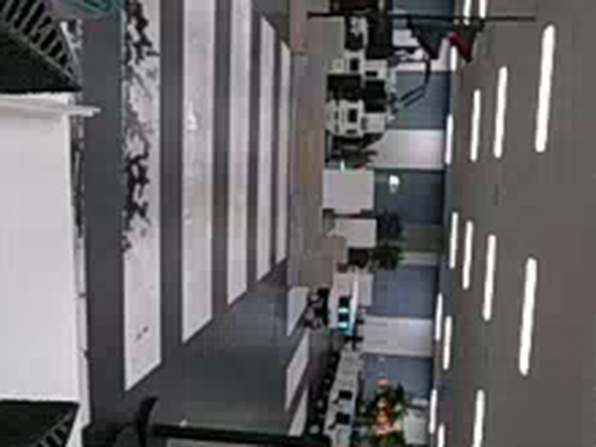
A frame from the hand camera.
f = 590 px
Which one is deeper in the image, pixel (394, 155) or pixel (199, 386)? Pixel (394, 155)
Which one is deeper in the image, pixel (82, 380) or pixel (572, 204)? Pixel (572, 204)
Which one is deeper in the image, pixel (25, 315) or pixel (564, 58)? Pixel (564, 58)
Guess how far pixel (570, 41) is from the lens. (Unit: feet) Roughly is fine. Roughly 18 feet
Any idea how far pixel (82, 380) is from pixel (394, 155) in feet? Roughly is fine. Roughly 41 feet
